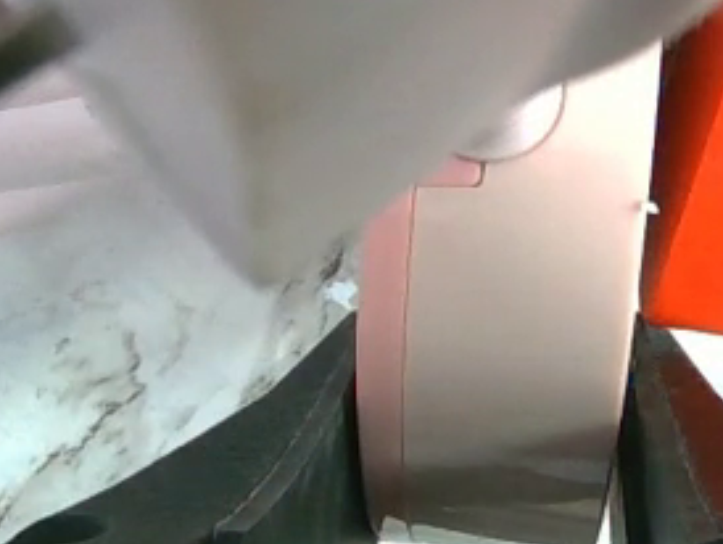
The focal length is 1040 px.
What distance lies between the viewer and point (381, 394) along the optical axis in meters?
0.11

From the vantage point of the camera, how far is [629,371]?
0.12 m

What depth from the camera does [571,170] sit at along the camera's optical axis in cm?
10.2

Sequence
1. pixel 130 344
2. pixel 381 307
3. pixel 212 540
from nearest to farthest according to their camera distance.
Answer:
pixel 212 540
pixel 381 307
pixel 130 344

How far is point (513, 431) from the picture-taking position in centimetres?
11.4

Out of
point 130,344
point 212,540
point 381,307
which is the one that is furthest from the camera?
point 130,344

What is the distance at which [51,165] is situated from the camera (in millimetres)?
184

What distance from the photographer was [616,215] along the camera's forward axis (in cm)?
10.3

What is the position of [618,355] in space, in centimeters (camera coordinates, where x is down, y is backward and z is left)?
(0.9, -10.9, -2.7)

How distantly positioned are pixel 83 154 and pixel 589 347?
4.39 inches

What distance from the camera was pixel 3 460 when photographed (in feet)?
0.65

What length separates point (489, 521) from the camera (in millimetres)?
121

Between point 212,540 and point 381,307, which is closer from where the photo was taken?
point 212,540

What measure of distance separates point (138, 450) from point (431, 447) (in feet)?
0.35

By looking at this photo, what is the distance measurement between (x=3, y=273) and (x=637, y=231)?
124 millimetres

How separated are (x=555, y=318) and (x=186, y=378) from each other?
0.12 metres

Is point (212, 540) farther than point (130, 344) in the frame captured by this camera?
No

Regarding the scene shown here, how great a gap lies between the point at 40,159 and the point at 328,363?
0.266 ft

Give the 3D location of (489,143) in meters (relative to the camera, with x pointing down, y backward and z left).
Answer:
(-0.013, -0.103, -0.013)

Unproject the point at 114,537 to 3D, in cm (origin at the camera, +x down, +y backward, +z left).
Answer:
(1.8, -7.7, 1.7)

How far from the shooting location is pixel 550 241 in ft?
0.34
